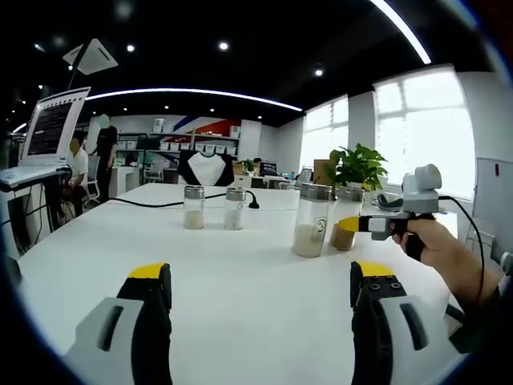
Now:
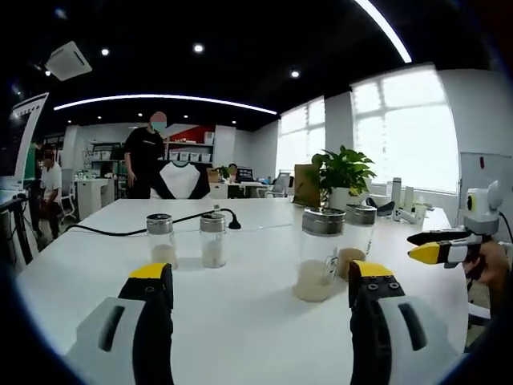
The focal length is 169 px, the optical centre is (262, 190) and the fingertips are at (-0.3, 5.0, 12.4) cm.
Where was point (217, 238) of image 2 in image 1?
[238, 208]
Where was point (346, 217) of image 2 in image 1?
[338, 194]
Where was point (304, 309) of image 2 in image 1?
[300, 260]
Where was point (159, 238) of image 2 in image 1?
[192, 205]
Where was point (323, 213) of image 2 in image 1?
[315, 185]
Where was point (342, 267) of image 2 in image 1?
[335, 237]
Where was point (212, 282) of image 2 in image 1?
[229, 239]
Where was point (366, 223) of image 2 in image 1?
[354, 200]
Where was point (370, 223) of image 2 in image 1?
[358, 200]
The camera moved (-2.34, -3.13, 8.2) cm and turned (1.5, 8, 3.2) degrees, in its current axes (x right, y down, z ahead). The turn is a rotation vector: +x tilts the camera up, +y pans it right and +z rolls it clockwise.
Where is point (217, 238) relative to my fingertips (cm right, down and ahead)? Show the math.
Match in image 1: (238, 208)
Lens distortion: too large to triangulate
Depth ≈ 25.6 cm
Right of the camera ≈ -7.3 cm
Down from the camera ≈ 7.7 cm
From the fingertips = (right, down, depth) - fingertips = (-7.3, 7.7, 25.6) - (-0.3, 5.0, 12.4) = (-7.0, 2.7, 13.2) cm
Is that point where the fingertips would close? no
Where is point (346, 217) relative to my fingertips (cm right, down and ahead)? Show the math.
Match in image 1: (338, 194)
Lens distortion: small
Without the rotation = (338, 194) rotated by (-1.5, -8, -3.2) degrees = (311, 195)
Parallax in x = 311 - 346 = -35 px
Pixels from centre = 311 - 262 = 49 px
Depth = (focal length · move right - pixels from centre · move ahead) / parallax = (169 · (-2.34) - 49 · 8.2) / (-35) = (-395.46 - 401.8) / (-35) = -797.26 / (-35) = 22.8 cm
Right of the camera ≈ 12.7 cm
Down from the camera ≈ 4.1 cm
From the fingertips = (right, down, depth) - fingertips = (12.7, 4.1, 22.8) - (-0.3, 5.0, 12.4) = (13.0, -0.9, 10.4) cm
Is that point where the fingertips would close? no
